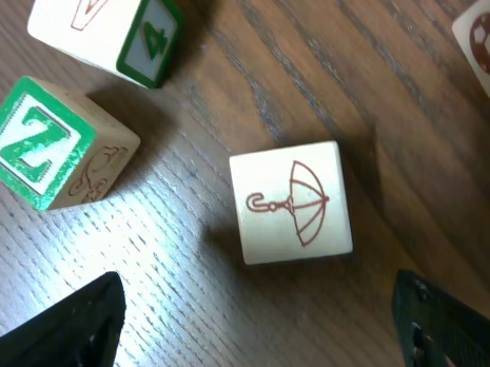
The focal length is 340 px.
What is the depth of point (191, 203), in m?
0.125
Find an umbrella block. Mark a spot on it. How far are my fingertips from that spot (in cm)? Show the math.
Where the fingertips would meet: at (251, 301), depth: about 9.5 cm
Umbrella block: at (287, 178), depth: about 9.1 cm
Forward = object depth - fingertip depth = 9.1 - 9.5 = -0.4 cm
Right of the fingertips: about 1.0 cm
Down from the fingertips: about -3.4 cm
Distance = sqrt(forward^2 + right^2 + down^2) = sqrt((-0.4)^2 + 1.0^2 + (-3.4)^2) = 3.6 cm
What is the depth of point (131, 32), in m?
0.097
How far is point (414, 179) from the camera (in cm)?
11.7
